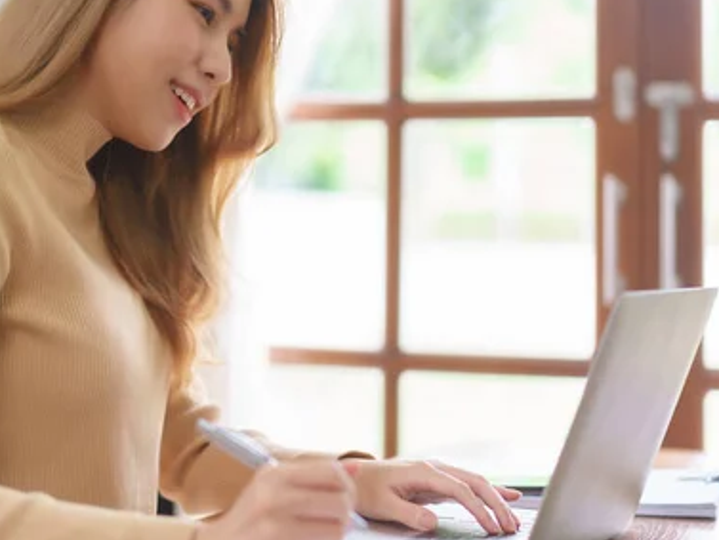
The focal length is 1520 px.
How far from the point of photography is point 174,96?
145 cm

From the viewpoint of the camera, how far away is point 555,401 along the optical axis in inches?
115

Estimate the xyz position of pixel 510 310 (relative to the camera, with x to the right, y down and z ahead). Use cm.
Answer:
(30, 8, 298)

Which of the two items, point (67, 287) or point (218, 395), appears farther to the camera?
point (218, 395)

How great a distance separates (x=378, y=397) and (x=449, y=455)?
119 cm

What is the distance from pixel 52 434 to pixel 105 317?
12cm

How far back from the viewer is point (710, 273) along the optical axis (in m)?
2.83

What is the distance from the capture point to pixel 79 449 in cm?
129

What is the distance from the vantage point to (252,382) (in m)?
2.87

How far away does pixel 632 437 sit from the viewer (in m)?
1.22

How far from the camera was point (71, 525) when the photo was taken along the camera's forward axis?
3.36ft

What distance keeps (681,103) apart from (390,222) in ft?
1.99

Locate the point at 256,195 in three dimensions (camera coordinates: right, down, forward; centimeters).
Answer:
(-21, -15, 303)

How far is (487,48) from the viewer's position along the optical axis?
3.00 m

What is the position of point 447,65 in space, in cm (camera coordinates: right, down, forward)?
(17, -40, 301)

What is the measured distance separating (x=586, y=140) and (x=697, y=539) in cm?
165

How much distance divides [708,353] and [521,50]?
27.0 inches

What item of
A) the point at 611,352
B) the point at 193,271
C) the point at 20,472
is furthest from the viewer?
the point at 193,271

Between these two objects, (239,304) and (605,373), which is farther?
(239,304)

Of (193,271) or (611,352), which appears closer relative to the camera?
(611,352)

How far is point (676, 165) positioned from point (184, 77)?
1.59 meters

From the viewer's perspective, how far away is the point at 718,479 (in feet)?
5.23

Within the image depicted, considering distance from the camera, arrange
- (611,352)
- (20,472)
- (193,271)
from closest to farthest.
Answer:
1. (611,352)
2. (20,472)
3. (193,271)
